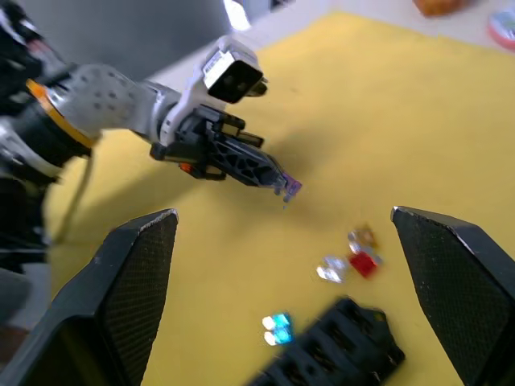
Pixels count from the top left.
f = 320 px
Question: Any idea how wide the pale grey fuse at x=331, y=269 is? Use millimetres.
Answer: ~19 mm.

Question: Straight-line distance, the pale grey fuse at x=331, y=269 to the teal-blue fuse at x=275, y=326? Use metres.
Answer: ~0.059 m.

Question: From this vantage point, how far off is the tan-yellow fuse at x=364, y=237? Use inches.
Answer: ~9.8 in.

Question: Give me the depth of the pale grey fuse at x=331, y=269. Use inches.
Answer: ~9.5 in.

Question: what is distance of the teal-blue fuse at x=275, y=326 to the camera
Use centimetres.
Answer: ~22.5 cm.

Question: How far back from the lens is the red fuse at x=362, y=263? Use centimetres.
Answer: ~23.5 cm.

